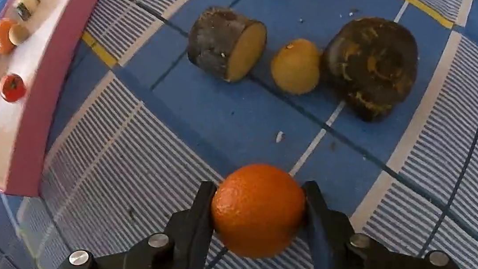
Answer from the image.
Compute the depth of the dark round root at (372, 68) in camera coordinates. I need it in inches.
Maybe 4.4 inches.

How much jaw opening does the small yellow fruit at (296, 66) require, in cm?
Something like 2.4 centimetres.

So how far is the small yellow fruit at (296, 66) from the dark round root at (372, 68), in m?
roughly 0.036 metres

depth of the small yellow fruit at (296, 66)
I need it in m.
0.125 metres from the camera.

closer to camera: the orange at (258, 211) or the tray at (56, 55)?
The orange, I think.

